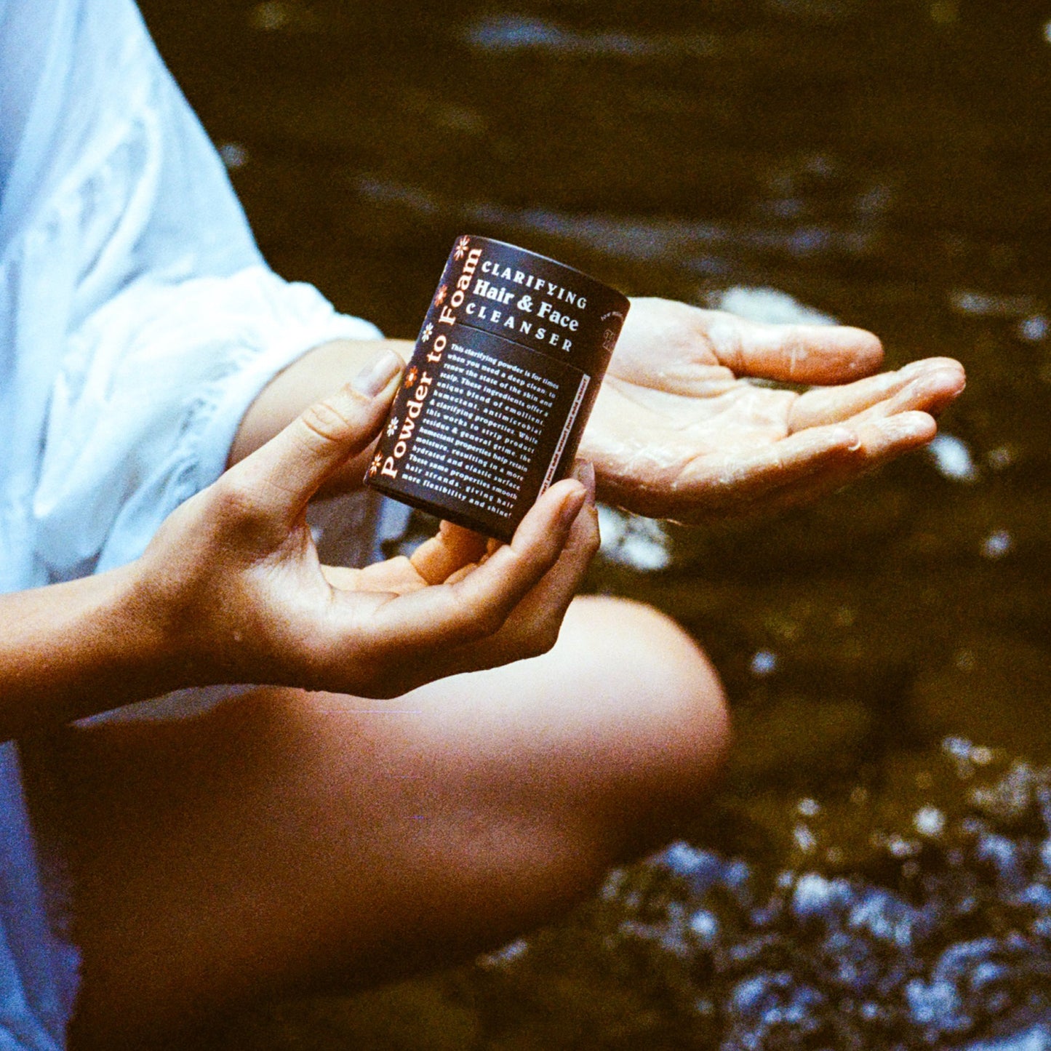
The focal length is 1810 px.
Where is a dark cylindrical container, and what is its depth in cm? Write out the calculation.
Pixel: (497, 386)
Edges: (436, 514), (554, 262)
Apparent span = sqrt((554 - 436)**2 + (514 - 262)**2) = 278 px
Real span ~ 9.0 cm
Distance = focal length * real span / apparent span = 1810 * 9.0 / 278 = 58.6 cm
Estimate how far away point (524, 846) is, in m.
0.695
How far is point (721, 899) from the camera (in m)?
0.849
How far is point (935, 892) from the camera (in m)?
0.848
